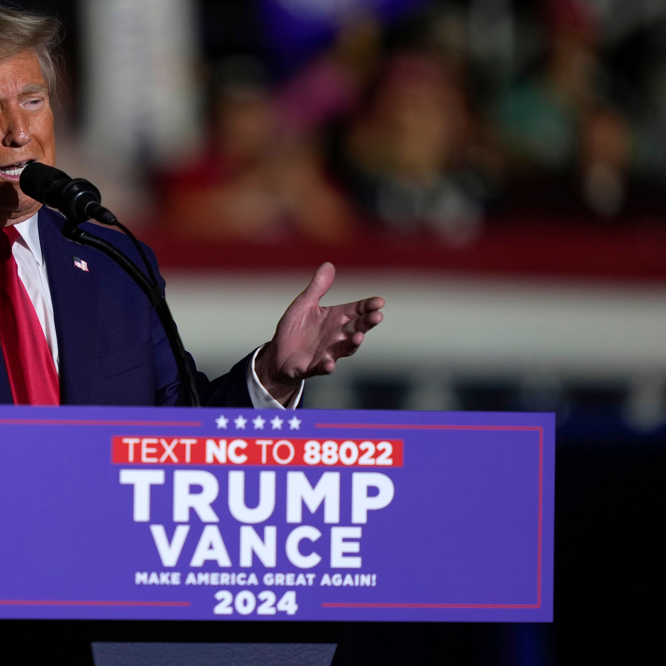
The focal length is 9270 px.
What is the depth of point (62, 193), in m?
9.508
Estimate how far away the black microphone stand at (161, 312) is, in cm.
948.7
